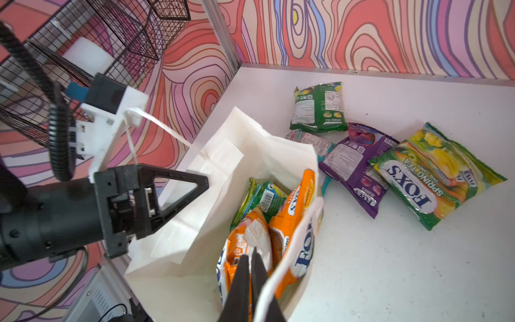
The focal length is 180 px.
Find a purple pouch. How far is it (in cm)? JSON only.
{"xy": [346, 164], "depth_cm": 36.3}
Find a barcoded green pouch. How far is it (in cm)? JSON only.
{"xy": [319, 106], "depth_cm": 46.4}
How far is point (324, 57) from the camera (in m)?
0.555
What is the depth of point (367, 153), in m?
0.362
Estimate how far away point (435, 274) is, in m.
0.287
